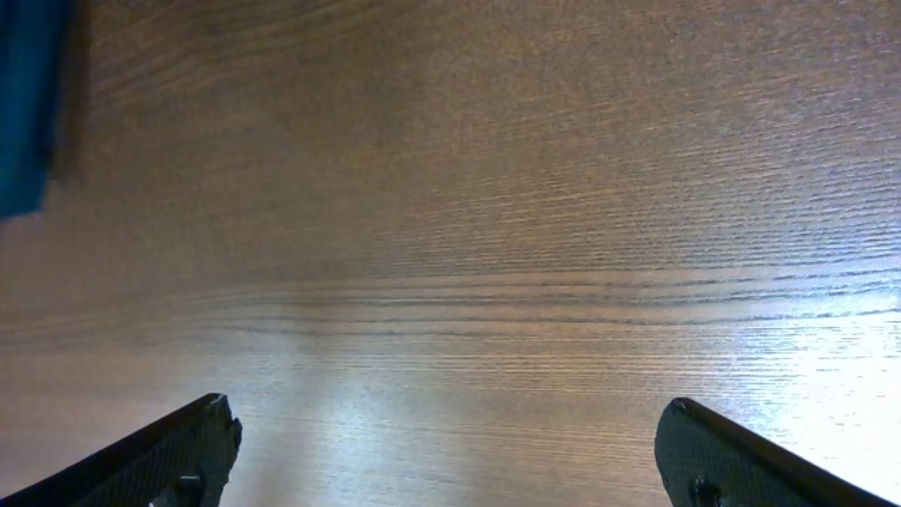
how far ahead along the gripper direction is the blue cloth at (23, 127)
[a] 59.1 cm
[b] 24.5 cm
[c] 38.0 cm
b
What direction, left or right, puts the gripper in line with the blue cloth?
[a] left
[b] right
a
